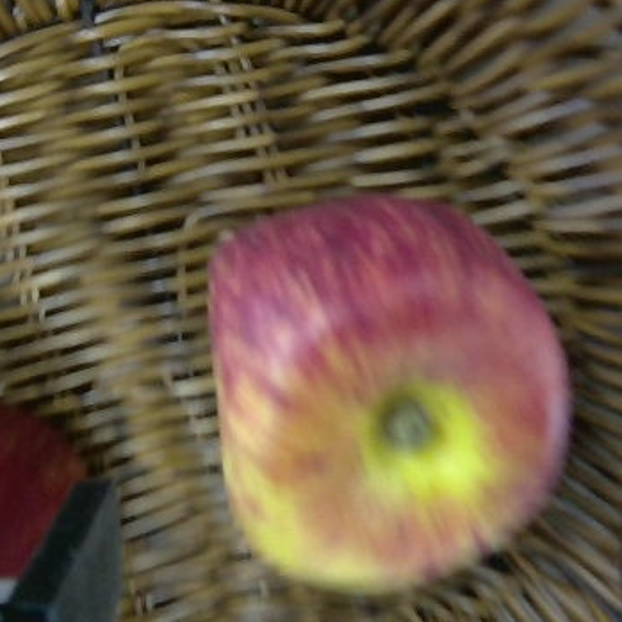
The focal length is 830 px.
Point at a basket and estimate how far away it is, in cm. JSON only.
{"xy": [32, 47], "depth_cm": 18.3}
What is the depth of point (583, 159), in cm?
17.8
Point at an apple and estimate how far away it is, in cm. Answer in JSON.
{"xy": [389, 359], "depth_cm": 13.5}
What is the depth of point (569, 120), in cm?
17.5
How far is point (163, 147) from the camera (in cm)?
19.1
